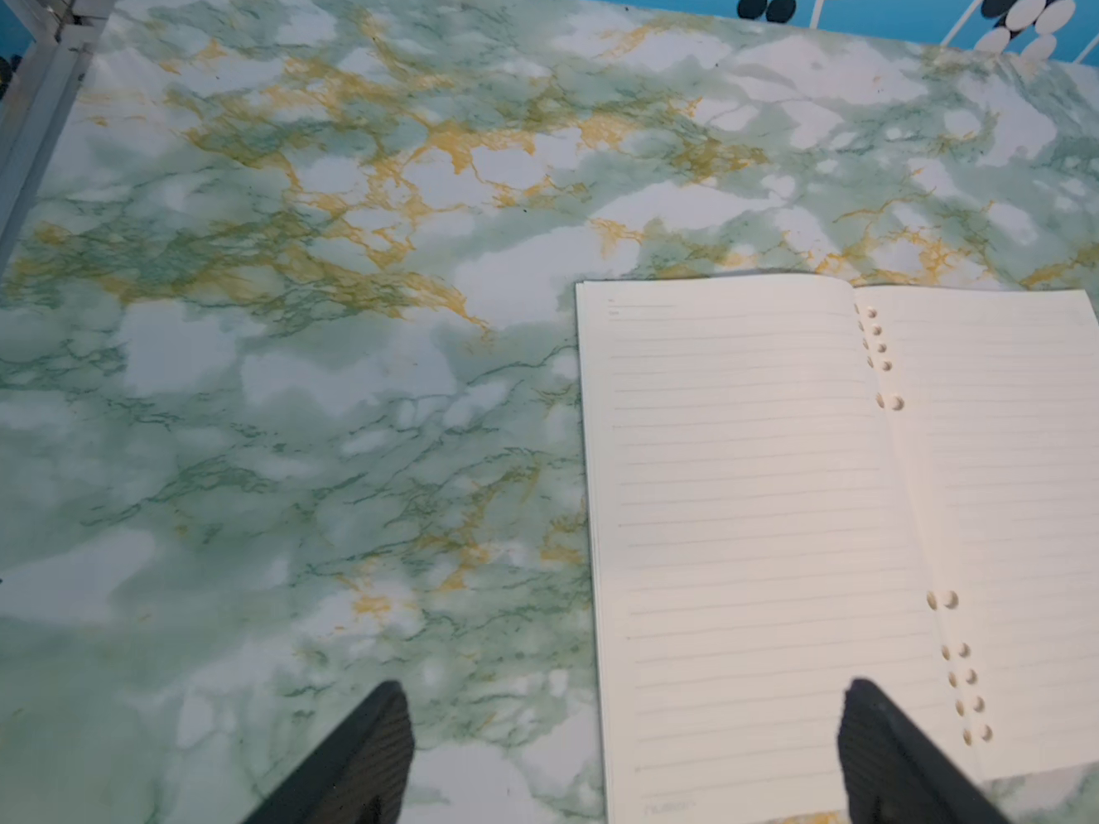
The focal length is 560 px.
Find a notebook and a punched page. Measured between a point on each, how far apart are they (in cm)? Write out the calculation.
Notebook: pixel (878, 492), depth ≈ 25.7 cm
Punched page: pixel (762, 585), depth ≈ 23.4 cm
Difference in the image plane ≈ 6.8 cm
Depth difference = 25.7 - 23.4 = 2.3 cm
Straight-line distance = √(difference in the image plane² + depth difference²) = √(6.8² + 2.3²) = 7.2 cm
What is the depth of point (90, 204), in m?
0.255
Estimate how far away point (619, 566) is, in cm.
22.6
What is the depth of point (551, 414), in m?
0.250
